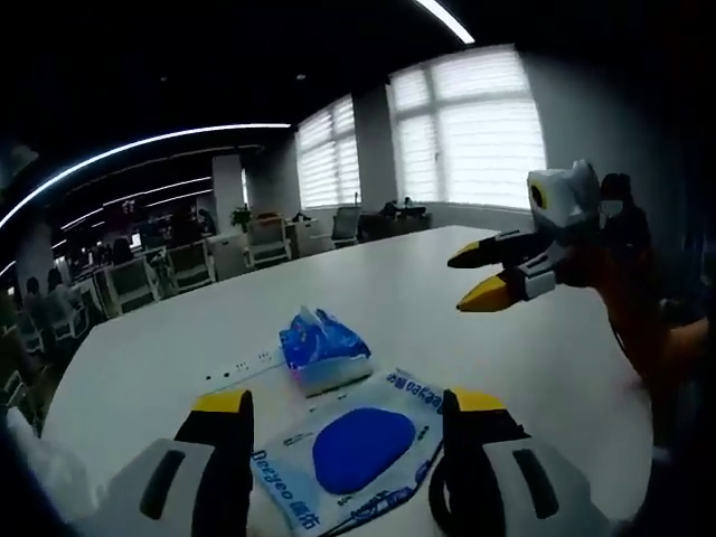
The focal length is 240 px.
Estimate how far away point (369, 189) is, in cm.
303.9
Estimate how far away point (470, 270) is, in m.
0.707
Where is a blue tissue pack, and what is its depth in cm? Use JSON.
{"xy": [327, 357], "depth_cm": 28.8}
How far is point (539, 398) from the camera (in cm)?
20.7
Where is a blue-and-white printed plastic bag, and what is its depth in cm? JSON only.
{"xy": [282, 464], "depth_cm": 16.8}
